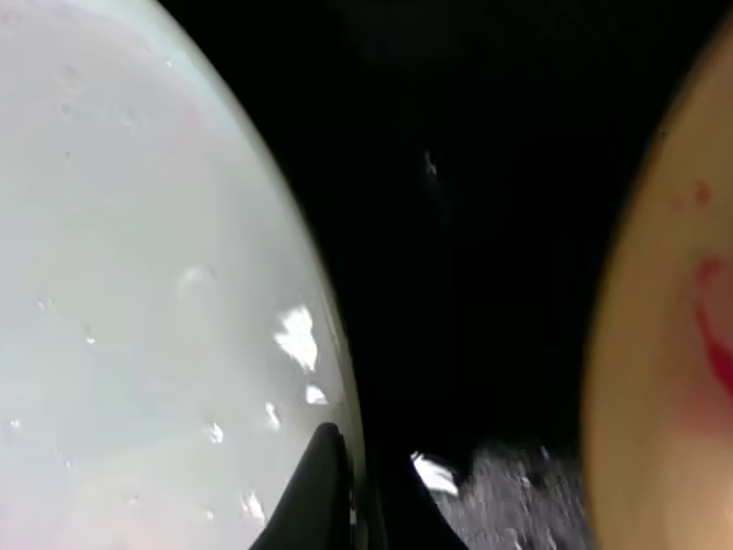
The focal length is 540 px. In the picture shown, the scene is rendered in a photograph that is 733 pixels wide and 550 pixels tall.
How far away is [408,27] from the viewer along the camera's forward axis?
0.084 m

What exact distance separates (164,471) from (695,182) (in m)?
0.108

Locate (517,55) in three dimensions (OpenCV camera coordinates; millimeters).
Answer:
(23, -34, 82)

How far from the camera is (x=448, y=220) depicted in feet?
0.300

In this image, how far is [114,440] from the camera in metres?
0.105

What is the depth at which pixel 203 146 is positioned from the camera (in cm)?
9.6

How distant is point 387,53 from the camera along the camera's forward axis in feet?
0.283

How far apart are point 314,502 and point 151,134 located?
70 millimetres

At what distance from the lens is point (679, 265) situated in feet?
0.274

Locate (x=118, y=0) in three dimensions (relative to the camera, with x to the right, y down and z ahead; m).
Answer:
(-0.043, -0.048, 0.090)

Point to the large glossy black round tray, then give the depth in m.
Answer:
[477, 172], 0.088 m

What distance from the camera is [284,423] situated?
0.333 feet

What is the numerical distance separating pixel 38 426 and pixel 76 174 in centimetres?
5.4

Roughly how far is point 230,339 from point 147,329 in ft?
0.056

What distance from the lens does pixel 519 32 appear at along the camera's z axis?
0.267 feet

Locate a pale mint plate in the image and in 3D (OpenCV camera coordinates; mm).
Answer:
(33, 255), at (-65, -4, 100)
